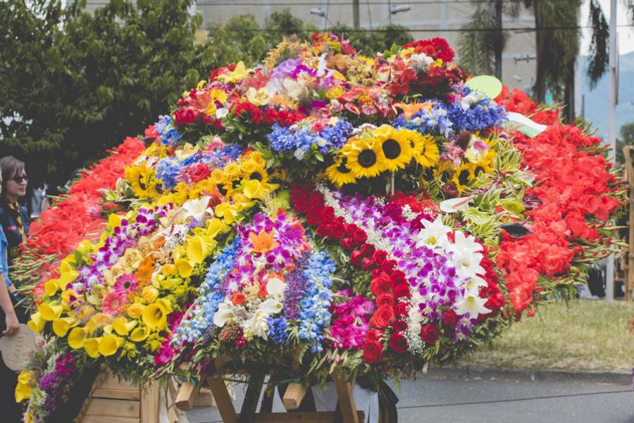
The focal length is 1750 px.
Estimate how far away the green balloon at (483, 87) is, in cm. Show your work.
Opposite edges: (467, 79), (499, 94)
Physical size: about 19.8 cm
Apparent size = sqrt((499 - 467)^2 + (94 - 79)^2) = 35 px
Depth = focal length * physical size / apparent size = 1750 * 19.8 / 35 = 990.0 cm
